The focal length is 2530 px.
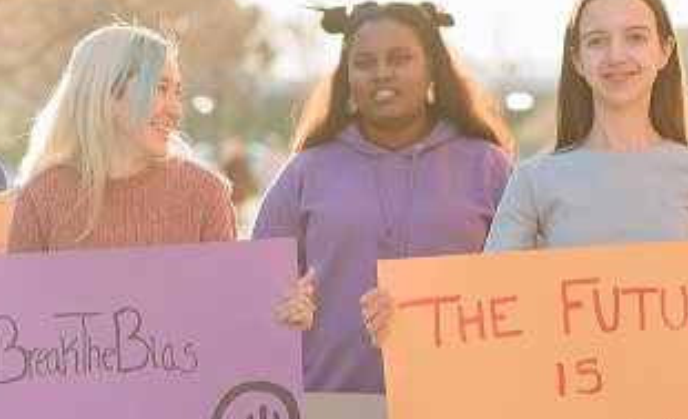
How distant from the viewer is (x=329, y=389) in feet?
19.8

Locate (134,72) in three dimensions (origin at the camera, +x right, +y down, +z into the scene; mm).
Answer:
(-434, -284, 5256)

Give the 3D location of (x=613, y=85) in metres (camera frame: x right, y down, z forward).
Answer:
(0.55, -0.25, 5.15)

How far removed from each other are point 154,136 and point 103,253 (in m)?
0.28

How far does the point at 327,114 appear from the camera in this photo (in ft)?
20.0

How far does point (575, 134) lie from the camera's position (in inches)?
208

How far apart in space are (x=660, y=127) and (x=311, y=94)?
127 centimetres

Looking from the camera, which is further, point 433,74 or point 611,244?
point 433,74

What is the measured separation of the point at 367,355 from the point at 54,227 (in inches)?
37.5

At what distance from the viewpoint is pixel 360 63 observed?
19.5 feet

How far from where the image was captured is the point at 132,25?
18.0 ft

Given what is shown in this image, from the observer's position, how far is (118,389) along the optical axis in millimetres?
5402

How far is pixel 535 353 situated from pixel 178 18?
7012 cm

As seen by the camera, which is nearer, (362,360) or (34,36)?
(362,360)

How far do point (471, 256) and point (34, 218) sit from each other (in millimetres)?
938

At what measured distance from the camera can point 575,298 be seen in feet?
17.0

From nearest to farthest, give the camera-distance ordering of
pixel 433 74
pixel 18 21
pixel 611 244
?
pixel 611 244
pixel 433 74
pixel 18 21

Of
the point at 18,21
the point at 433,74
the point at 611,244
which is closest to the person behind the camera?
the point at 611,244

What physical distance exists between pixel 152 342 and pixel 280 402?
0.31 meters

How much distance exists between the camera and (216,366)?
5369mm

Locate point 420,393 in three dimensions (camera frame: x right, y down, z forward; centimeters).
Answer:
(16, 38, 523)

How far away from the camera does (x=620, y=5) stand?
5141mm
